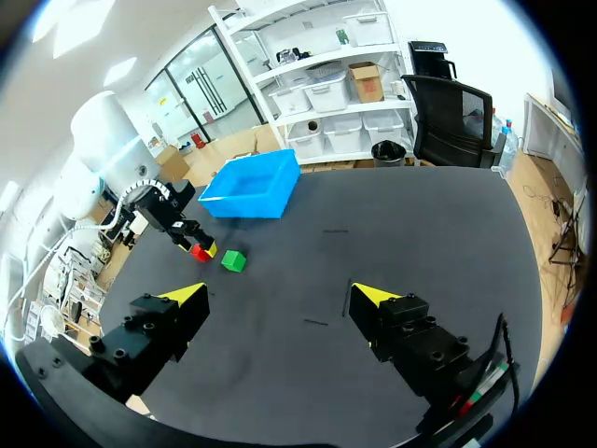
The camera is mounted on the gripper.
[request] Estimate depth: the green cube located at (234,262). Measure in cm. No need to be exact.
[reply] 34 centimetres
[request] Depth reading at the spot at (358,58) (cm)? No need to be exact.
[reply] 112 centimetres
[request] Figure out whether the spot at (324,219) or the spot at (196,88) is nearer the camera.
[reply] the spot at (324,219)
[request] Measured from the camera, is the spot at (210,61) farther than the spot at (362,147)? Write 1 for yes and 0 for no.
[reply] 1
